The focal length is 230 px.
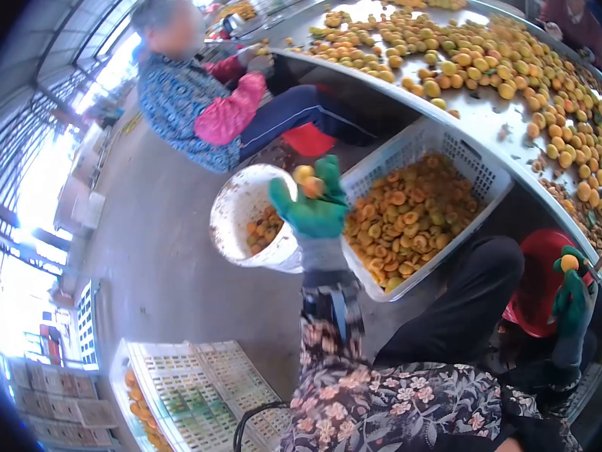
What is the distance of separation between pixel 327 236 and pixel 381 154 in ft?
1.45

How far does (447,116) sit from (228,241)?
735 mm

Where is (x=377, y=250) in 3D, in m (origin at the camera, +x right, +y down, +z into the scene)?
(0.234, 0.076, 0.688)

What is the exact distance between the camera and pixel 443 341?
0.30m

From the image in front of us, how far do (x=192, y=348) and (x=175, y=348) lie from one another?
0.289ft

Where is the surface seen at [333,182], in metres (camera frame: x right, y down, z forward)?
(0.051, -0.068, 0.357)

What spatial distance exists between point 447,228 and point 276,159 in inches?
34.07

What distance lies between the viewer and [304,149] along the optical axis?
3.185 ft

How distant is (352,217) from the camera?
80.9cm

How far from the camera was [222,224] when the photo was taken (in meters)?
0.76

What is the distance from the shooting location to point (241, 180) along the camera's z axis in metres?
0.77

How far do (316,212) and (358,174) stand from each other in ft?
1.28

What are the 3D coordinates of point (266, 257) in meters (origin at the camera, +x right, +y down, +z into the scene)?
(-0.093, 0.085, 0.627)

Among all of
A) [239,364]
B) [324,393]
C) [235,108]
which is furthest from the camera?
[239,364]

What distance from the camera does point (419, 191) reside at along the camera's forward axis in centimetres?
63.1

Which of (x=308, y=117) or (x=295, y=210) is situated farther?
(x=308, y=117)

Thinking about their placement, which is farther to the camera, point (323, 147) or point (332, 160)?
point (323, 147)

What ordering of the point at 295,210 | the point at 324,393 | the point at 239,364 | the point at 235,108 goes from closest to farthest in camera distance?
1. the point at 324,393
2. the point at 295,210
3. the point at 235,108
4. the point at 239,364

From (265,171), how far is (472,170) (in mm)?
690

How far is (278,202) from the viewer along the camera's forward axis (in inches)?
13.65

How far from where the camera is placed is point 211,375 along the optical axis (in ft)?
2.12

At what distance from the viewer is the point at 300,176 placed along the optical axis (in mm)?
384

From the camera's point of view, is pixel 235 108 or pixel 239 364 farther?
pixel 239 364
